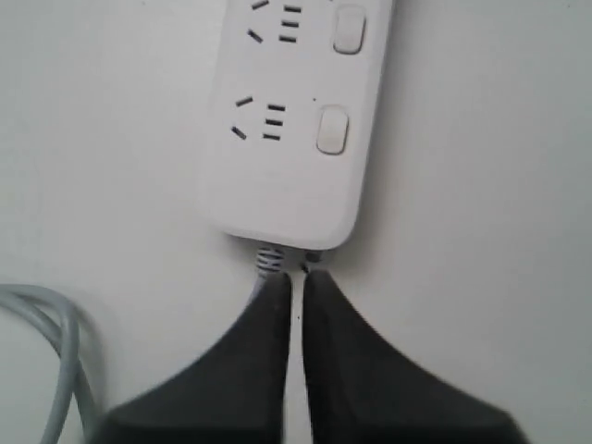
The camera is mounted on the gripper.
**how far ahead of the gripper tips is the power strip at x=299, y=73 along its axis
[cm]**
9.5cm

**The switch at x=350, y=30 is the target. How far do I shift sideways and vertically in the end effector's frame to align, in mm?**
21mm to the right; 72mm up

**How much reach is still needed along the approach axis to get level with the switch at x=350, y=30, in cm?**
10.0cm

